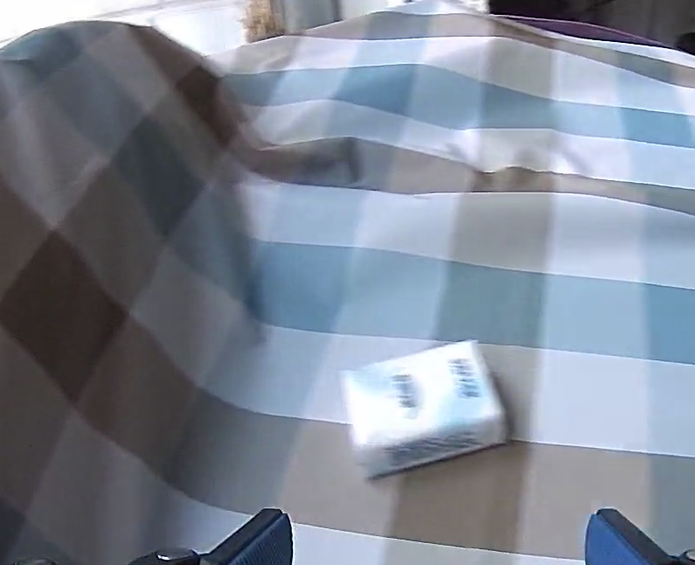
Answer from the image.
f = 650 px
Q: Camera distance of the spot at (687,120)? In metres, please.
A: 0.50 m
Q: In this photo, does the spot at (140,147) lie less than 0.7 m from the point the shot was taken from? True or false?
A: True
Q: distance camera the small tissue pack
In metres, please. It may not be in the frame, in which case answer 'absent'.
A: 0.30 m
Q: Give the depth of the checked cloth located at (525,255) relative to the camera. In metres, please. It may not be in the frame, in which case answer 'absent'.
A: 0.40 m
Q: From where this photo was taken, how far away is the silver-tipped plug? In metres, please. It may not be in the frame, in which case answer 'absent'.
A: absent
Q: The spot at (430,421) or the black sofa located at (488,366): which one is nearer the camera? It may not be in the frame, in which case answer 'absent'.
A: absent
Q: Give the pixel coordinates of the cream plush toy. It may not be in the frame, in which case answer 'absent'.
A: absent
